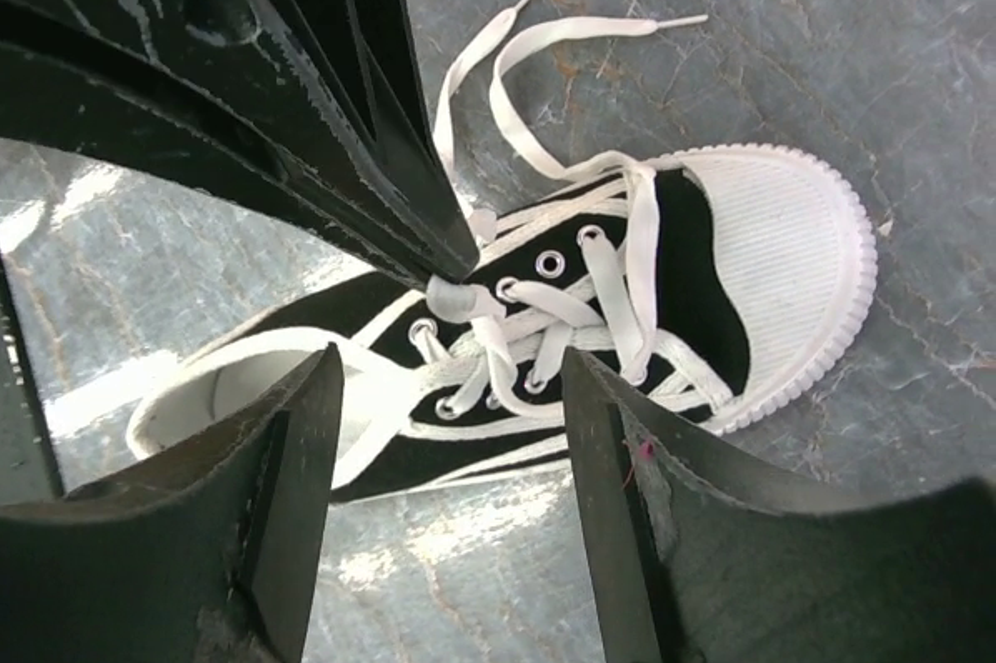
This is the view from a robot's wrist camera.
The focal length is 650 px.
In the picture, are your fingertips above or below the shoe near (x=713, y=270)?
Below

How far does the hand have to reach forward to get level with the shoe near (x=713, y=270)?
2.1in

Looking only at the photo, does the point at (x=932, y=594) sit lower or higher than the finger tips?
Lower

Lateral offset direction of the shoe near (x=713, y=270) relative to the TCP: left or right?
Right

